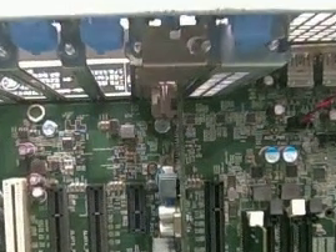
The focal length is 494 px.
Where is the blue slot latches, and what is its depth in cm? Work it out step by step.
Pixel: (36, 39)
Edges: (11, 36), (56, 36)
Span in the image = 56 - 11 = 45 px
Real span: about 1.2 cm
Depth = focal length * real span / span in the image = 494 * 1.2 / 45 = 13.2 cm
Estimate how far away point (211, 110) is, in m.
0.258
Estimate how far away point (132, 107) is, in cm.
25.6
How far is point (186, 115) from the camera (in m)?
0.257
